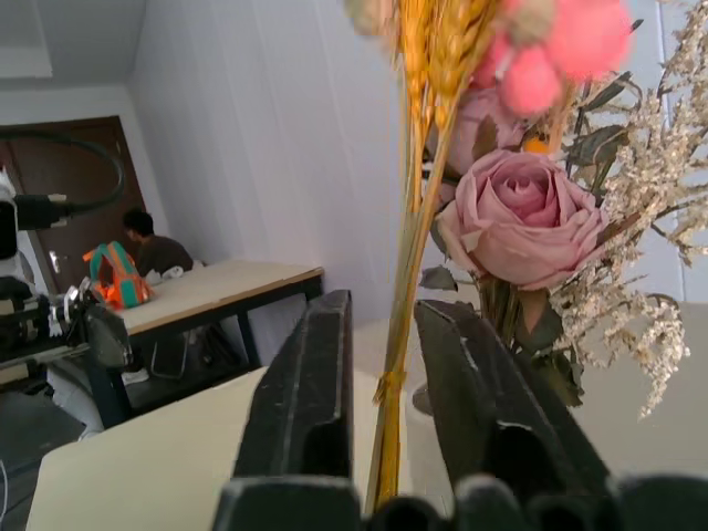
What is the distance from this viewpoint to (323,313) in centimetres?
8.4

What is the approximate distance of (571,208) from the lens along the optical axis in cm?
14.5

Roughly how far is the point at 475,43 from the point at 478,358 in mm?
72

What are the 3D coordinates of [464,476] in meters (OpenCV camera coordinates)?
(0.019, 0.035, 0.072)

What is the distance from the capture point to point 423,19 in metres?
0.10

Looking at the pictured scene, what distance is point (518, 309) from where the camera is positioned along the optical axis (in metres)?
0.16

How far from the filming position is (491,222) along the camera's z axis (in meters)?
0.15

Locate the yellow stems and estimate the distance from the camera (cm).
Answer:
(389, 409), 10.3 cm

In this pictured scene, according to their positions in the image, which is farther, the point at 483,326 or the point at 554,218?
the point at 554,218

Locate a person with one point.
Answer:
(151, 248)

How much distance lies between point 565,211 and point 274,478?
0.428ft

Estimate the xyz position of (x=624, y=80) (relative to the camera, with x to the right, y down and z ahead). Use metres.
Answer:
(0.090, -0.060, 0.140)

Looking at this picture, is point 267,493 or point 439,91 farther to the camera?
point 439,91

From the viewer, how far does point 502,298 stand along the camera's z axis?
0.16 metres

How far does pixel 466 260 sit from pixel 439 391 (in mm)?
83

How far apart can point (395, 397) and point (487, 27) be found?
0.290 ft

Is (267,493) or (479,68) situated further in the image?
(479,68)

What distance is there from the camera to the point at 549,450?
60mm

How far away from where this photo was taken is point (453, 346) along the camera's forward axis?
0.255 ft
